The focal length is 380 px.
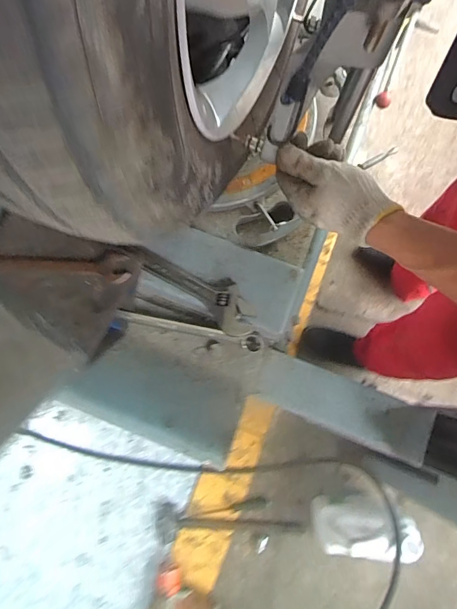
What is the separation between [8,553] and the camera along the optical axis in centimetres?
111.6

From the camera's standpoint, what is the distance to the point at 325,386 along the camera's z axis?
574mm

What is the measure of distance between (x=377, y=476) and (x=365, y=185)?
3.216 ft

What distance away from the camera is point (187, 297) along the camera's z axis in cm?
53.3

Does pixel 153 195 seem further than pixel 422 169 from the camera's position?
No

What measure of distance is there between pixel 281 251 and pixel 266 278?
0.287ft

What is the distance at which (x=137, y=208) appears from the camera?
272mm

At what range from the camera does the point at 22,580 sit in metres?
1.10

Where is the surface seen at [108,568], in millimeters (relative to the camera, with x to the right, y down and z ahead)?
(-351, 774, 1111)

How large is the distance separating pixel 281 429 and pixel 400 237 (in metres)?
1.03

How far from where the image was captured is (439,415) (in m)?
0.49

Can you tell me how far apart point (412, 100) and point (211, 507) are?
5.246ft

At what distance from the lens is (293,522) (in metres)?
1.17

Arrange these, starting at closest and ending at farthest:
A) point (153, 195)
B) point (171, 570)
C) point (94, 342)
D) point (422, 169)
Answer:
point (153, 195), point (94, 342), point (171, 570), point (422, 169)

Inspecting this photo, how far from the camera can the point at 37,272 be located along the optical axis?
0.49 meters

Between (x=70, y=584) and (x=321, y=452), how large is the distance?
841 millimetres

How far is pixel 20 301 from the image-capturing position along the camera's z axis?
477 millimetres

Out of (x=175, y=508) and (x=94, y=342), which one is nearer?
(x=94, y=342)

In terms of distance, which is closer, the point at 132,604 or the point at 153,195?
the point at 153,195

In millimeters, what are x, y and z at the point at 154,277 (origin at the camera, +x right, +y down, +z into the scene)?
(-102, -37, 526)

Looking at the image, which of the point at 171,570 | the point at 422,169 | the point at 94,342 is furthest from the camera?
the point at 422,169

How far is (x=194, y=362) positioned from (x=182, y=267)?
13.9 cm

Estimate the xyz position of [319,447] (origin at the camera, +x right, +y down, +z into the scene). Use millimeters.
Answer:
(288, 454, 1198)
